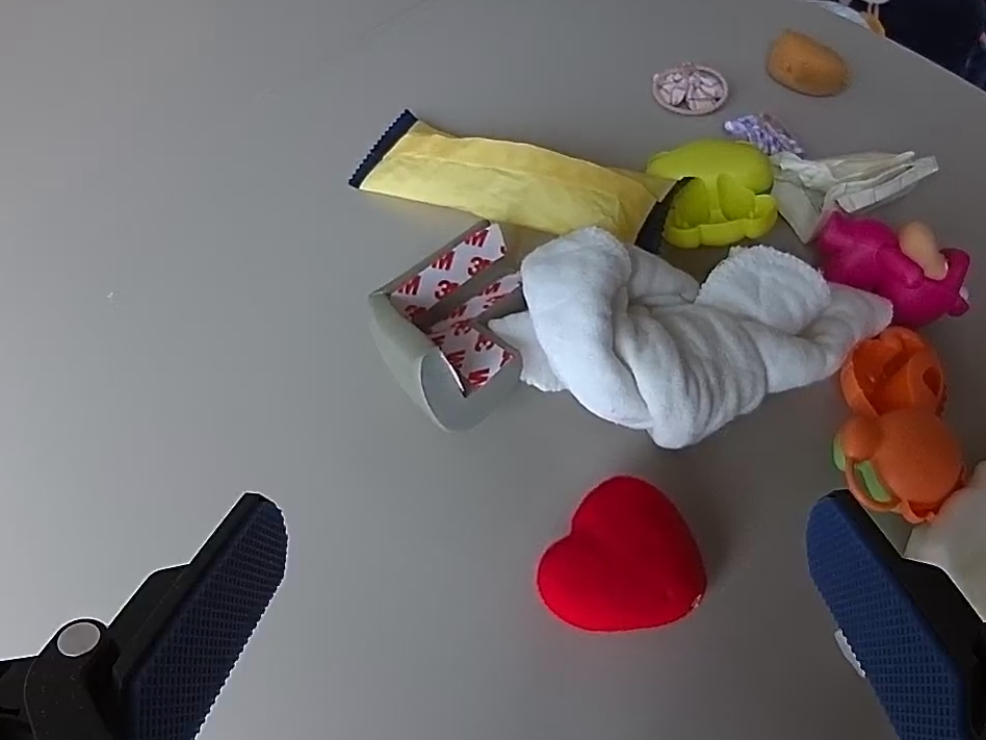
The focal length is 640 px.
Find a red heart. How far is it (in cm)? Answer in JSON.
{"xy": [620, 554], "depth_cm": 17.2}
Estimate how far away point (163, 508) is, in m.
0.201
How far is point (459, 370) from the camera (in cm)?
19.6
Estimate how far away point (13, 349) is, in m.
0.240
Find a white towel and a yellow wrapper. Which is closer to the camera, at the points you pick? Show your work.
White towel: pixel (684, 340), depth ≈ 18.7 cm
Yellow wrapper: pixel (495, 179), depth ≈ 25.2 cm
Comparison: 18.7 < 25.2
Closer to the camera: white towel
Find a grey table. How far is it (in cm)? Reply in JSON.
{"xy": [131, 195], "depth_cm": 29.3}
